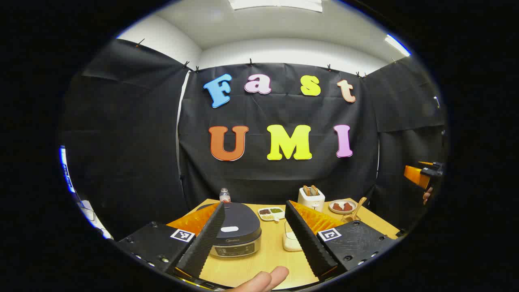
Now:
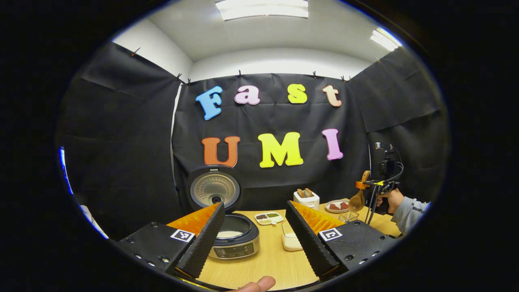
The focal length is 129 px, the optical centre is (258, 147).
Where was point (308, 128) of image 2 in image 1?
[320, 122]
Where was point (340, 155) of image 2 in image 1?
[350, 153]
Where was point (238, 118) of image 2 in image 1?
[247, 107]
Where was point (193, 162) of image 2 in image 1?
[199, 151]
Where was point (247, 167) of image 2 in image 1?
[254, 158]
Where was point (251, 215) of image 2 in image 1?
[254, 209]
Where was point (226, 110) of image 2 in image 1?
[234, 98]
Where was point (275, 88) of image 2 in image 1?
[287, 78]
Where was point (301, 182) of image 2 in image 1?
[308, 178]
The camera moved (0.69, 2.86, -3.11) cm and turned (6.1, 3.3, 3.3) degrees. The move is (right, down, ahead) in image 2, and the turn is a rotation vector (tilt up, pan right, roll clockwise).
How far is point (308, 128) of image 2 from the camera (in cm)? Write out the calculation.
Same point in image 1: (320, 122)
Lens distortion: too large to triangulate
Depth ~ 94.9 cm
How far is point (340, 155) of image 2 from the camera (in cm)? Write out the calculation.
Same point in image 1: (350, 153)
Lens distortion: too large to triangulate
Depth ~ 85.4 cm
